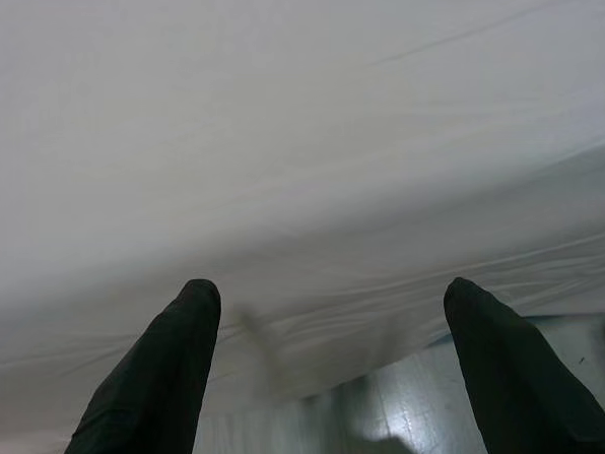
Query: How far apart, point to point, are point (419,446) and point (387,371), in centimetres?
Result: 9.2
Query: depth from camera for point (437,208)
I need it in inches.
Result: 6.1
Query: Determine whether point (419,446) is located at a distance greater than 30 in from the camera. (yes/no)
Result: No
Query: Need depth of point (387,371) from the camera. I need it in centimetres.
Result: 52.5
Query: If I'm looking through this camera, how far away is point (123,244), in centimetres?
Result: 15.7
